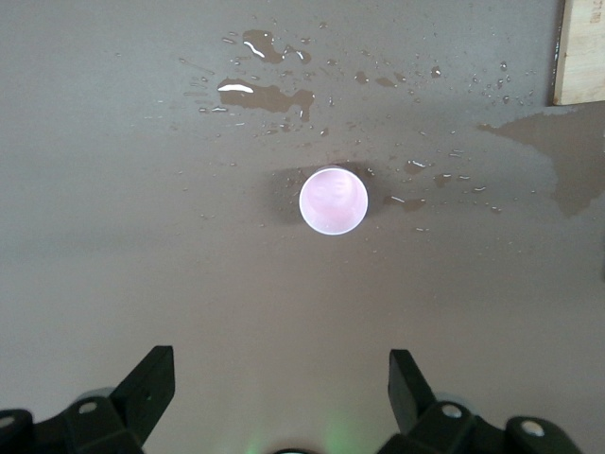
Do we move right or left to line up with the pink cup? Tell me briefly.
Right, no doubt.
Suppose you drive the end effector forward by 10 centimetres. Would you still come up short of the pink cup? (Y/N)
Y
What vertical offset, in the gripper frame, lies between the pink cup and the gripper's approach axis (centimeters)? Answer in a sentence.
Moving 7.1 centimetres up aligns it.
